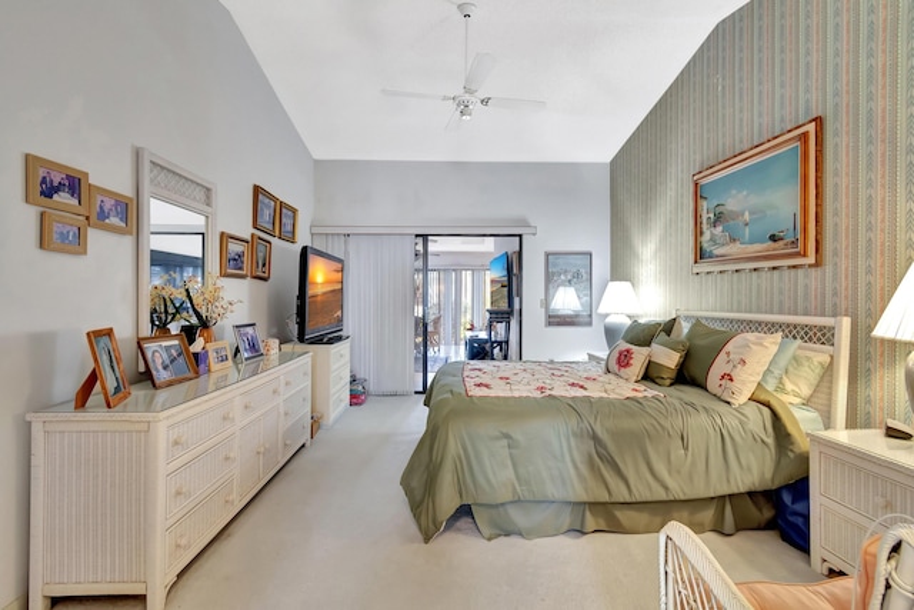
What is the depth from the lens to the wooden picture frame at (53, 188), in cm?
165.3
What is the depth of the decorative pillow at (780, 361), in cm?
227.3
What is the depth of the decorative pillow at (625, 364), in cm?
280.2
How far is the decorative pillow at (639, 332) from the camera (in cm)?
314.5
